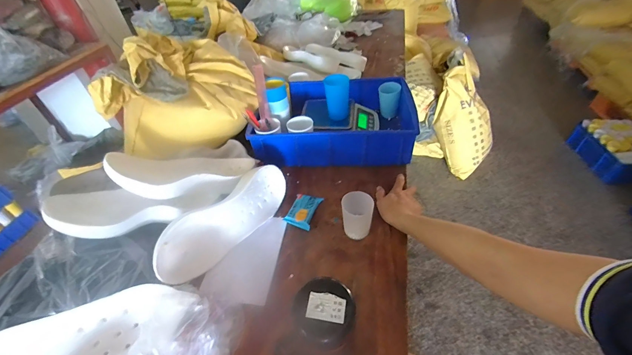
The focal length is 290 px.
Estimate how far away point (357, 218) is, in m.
0.534
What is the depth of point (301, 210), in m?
0.616
